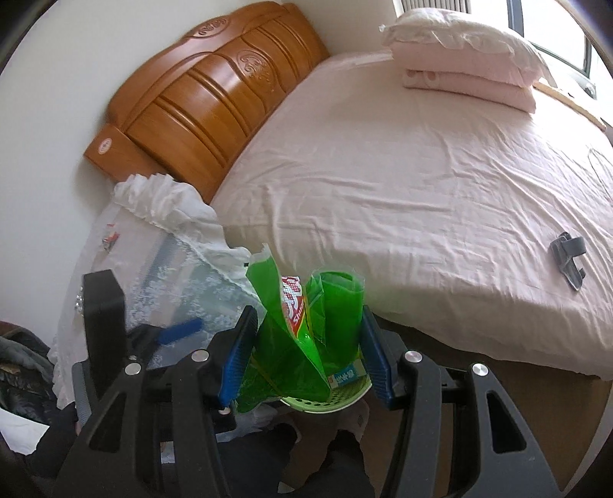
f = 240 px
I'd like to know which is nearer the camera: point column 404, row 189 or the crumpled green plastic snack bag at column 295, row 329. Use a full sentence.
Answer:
Looking at point column 404, row 189 and the crumpled green plastic snack bag at column 295, row 329, the camera sits closer to the crumpled green plastic snack bag at column 295, row 329.
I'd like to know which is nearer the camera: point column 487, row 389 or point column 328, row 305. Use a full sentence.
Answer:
Looking at point column 487, row 389 and point column 328, row 305, the camera sits closer to point column 487, row 389.
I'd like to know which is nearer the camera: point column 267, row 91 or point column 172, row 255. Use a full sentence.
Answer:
Looking at point column 267, row 91 and point column 172, row 255, the camera sits closer to point column 172, row 255.
